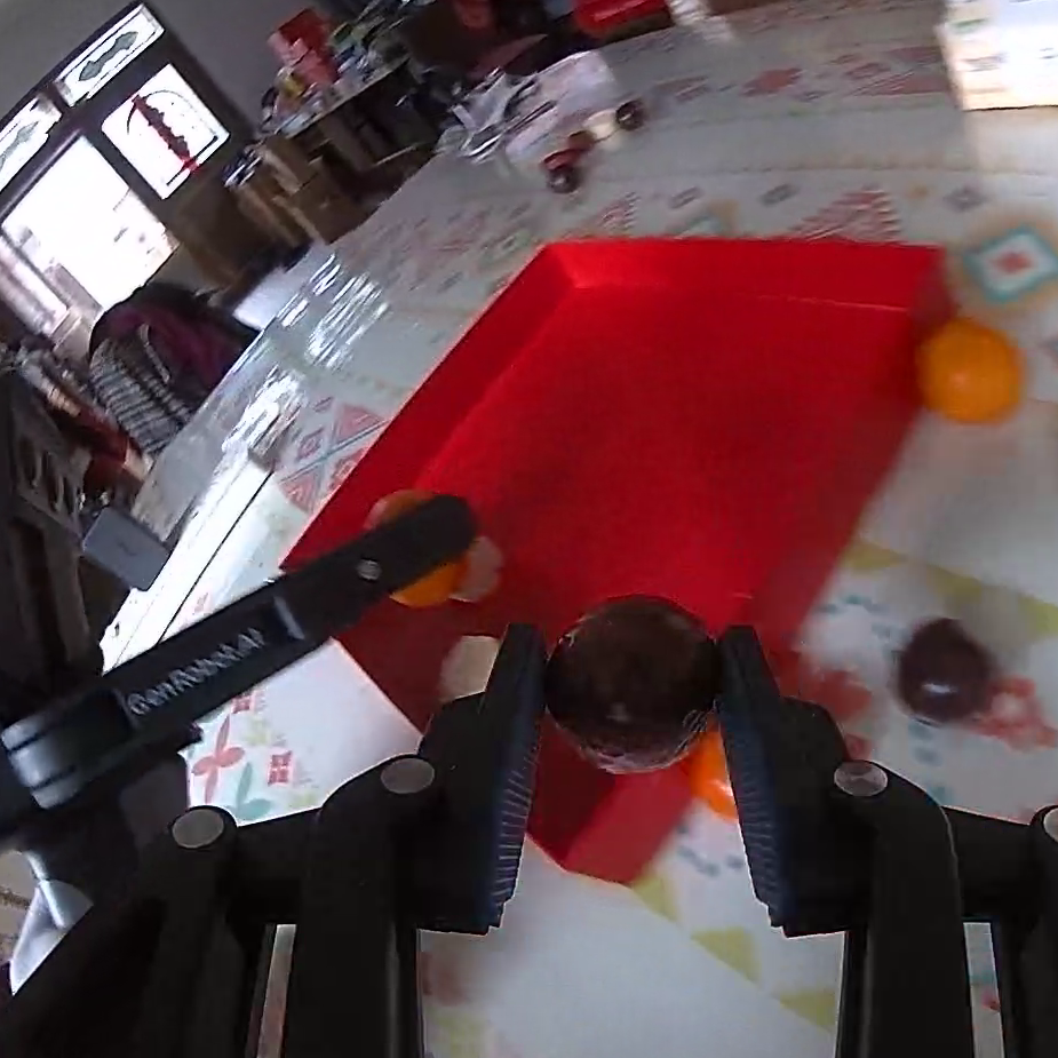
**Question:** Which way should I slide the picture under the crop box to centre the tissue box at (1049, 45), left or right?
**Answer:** Left

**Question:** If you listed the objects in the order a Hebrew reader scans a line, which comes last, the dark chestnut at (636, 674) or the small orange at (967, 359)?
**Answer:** The dark chestnut

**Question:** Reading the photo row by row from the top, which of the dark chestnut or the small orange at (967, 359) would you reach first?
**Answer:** The small orange

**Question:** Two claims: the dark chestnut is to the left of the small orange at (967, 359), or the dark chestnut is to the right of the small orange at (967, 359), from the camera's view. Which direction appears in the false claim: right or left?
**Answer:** Right

